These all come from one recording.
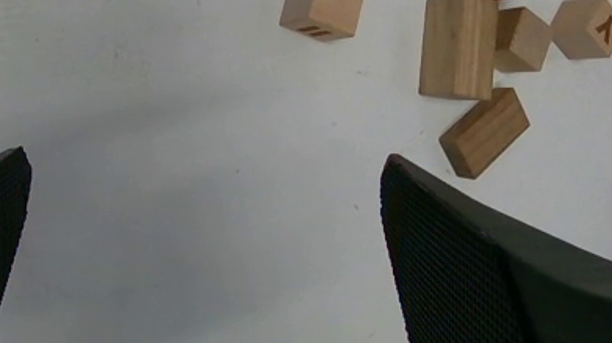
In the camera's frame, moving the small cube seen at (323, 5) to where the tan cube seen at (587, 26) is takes 186 mm to the right, 1 mm down and 86 mm forward.
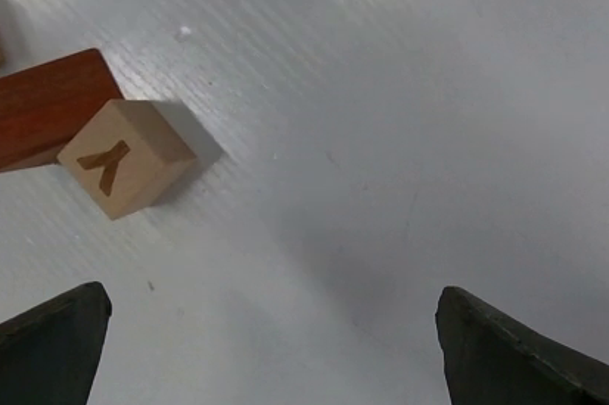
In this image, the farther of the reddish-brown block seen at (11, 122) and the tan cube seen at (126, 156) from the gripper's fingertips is the reddish-brown block.
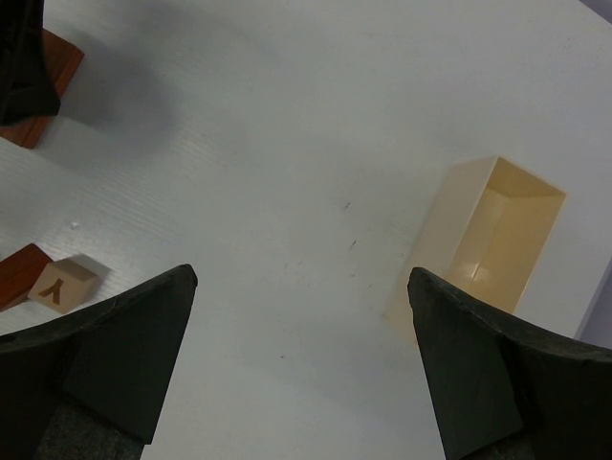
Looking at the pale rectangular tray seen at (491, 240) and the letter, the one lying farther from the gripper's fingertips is the pale rectangular tray.
